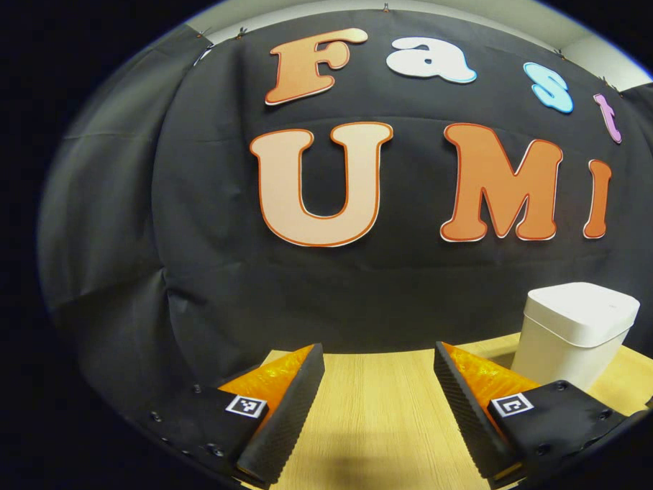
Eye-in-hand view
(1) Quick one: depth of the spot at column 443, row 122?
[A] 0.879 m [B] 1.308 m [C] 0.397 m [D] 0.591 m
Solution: [C]
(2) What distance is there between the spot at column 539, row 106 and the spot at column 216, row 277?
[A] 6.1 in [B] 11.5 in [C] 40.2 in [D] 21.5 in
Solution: [C]
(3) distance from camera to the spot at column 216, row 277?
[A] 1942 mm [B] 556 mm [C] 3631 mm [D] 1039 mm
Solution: [B]
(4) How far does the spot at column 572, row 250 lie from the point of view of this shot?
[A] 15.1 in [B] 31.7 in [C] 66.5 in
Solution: [A]
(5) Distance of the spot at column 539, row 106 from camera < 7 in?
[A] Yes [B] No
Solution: [B]
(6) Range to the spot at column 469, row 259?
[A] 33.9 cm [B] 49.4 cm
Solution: [B]
